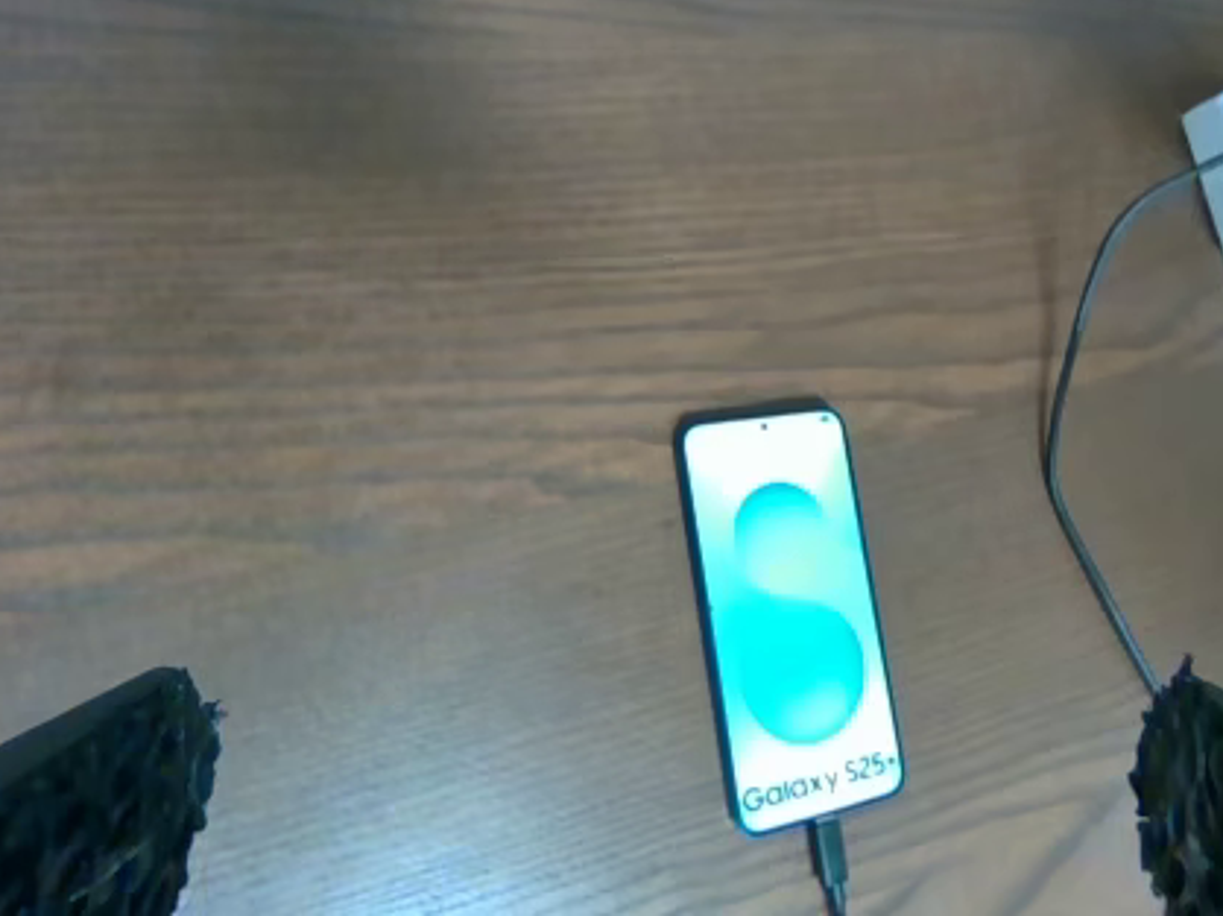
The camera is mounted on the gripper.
how long is the phone actually, not in the image
A) 159 mm B) 348 mm
A)

